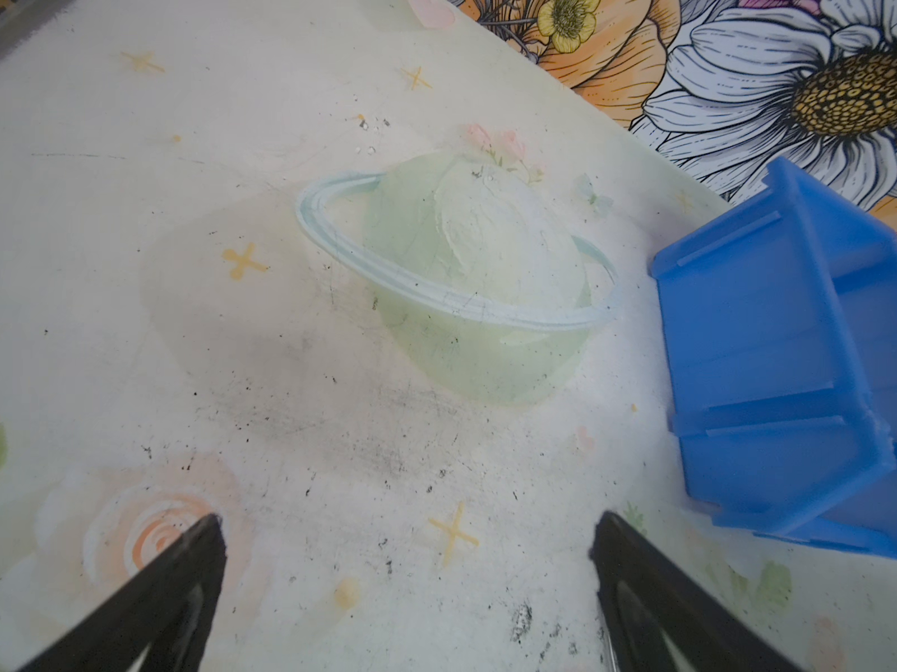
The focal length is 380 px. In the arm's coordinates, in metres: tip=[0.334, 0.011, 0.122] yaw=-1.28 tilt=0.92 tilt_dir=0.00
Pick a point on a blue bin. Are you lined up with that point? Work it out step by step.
Blue bin: at (819, 388)
Where the gripper would land, going straight down: (327, 520)
Gap right in the image ≈ 0.258 m
Gap up in the image ≈ 0.062 m
Image right, in the arm's axes = (cos(yaw), sin(yaw)) = (cos(-1.28), sin(-1.28)) = (0.287, -0.958)
Image up, in the arm's axes = (-sin(yaw), cos(yaw)) = (0.958, 0.287)
Move = gap right × image right + gap up × image up = 0.258 × (0.287, -0.958) + 0.062 × (0.958, 0.287) = (0.133, -0.229) m
Target = tip + move = (0.334, 0.011) + (0.133, -0.229) = (0.467, -0.218) m
Length of the move = √(0.133² + (-0.229)²) = 0.265 m
Lined up (within 0.02 m)? 0.265 ≥ 0.02, so no
